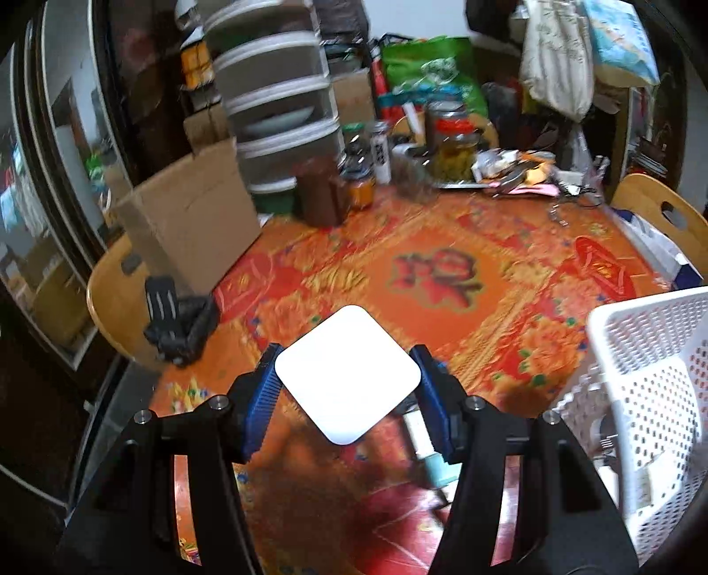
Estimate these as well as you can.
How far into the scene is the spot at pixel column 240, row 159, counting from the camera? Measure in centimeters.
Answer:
approx. 52.5 cm
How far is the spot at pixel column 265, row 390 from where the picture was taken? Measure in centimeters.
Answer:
approx. 8.6 cm
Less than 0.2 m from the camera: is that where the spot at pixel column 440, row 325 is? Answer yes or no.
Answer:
no
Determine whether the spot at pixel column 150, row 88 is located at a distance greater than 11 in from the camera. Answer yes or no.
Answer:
yes
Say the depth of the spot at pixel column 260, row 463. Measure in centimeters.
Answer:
approx. 20.9 cm
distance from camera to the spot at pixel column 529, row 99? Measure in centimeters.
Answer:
approx. 73.7 cm
